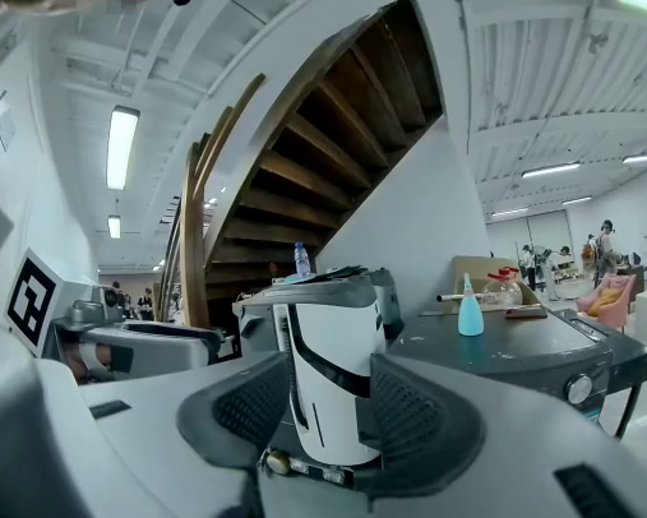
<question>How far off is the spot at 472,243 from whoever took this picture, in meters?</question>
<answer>1.504 m</answer>
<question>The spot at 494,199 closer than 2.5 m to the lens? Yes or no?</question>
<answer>No</answer>
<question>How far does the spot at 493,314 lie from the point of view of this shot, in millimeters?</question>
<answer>630 mm</answer>
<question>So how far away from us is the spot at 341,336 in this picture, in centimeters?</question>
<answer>70.7 cm</answer>
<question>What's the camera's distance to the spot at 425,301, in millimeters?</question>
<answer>1672 mm</answer>
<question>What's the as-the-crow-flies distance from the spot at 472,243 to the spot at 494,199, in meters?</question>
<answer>3.756 m</answer>
